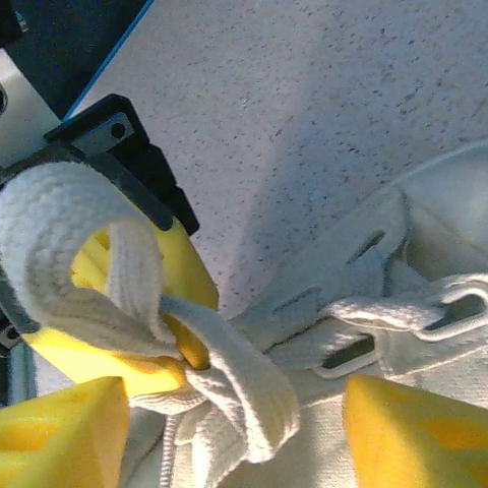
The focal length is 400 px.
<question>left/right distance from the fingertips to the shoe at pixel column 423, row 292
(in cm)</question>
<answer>Right by 5.6 centimeters</answer>
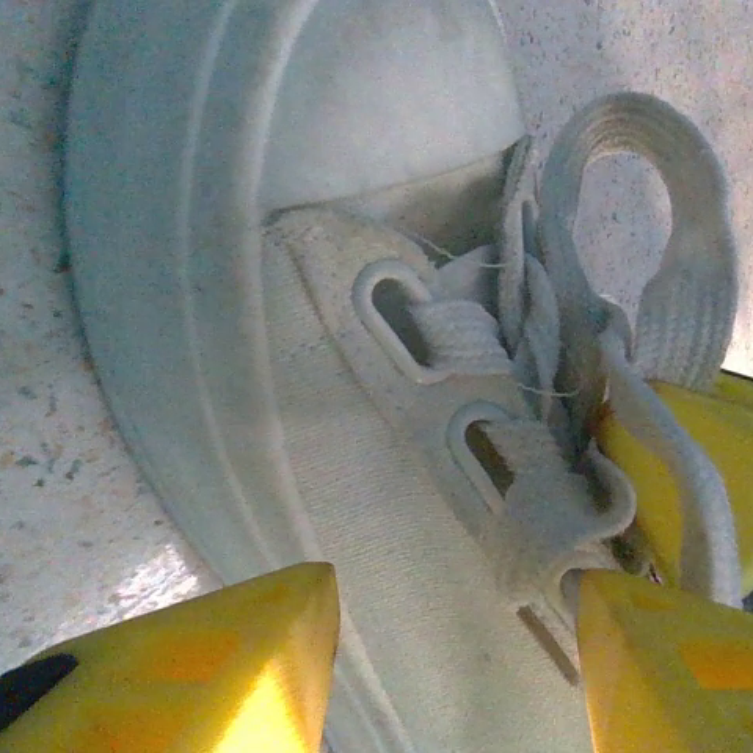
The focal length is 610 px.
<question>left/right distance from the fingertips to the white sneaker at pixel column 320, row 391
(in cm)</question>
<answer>Left by 2.4 centimeters</answer>
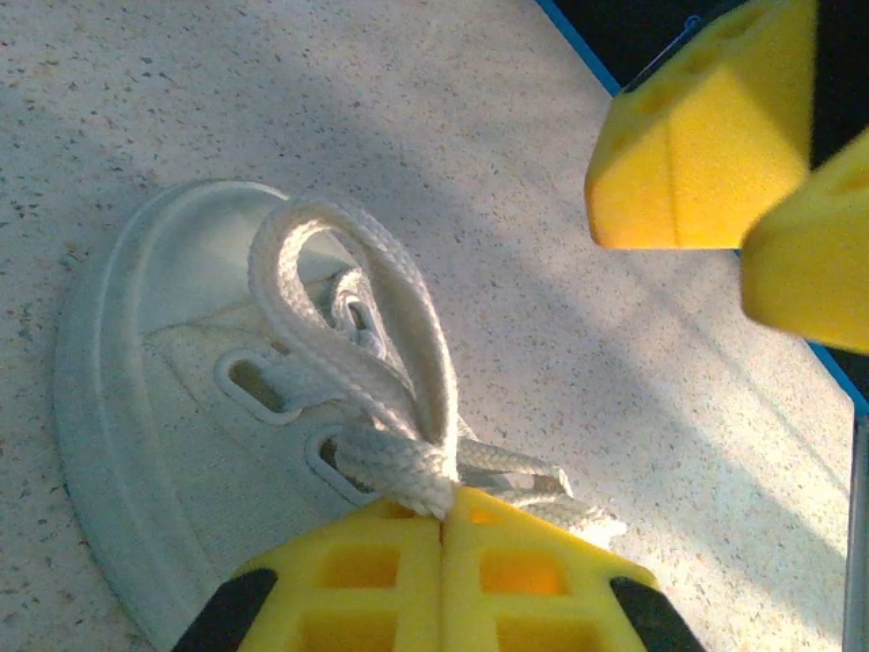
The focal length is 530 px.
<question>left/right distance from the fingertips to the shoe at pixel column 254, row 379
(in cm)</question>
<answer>Left by 4.6 centimeters</answer>
